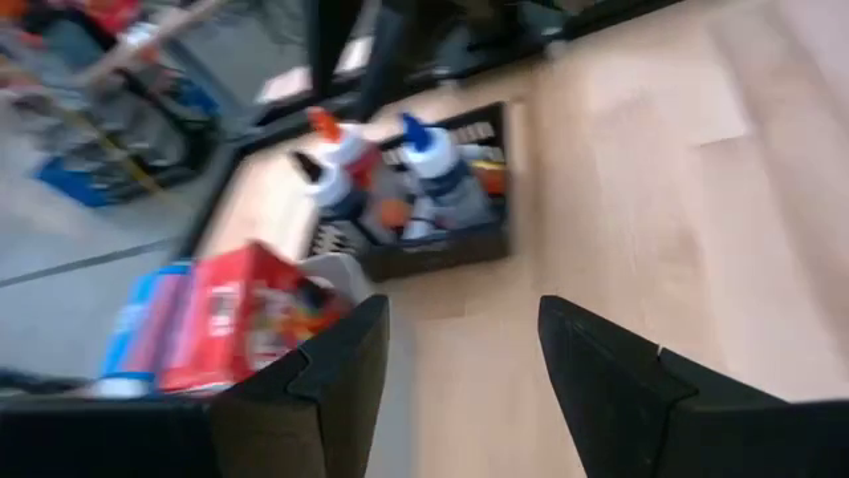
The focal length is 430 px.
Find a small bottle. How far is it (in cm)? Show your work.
Position in the image: (453, 187)
Opposite edges: (420, 182), (461, 159)
Span in pixels = √((461 − 420)² + (182 − 159)²) = 47 px
Real span ≈ 2.7 cm
Distance = focal length × real span ÷ span in pixels = 430 × 2.7 ÷ 47 = 24.7 cm
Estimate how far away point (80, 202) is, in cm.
310.0
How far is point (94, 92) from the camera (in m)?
2.31
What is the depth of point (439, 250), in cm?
28.7
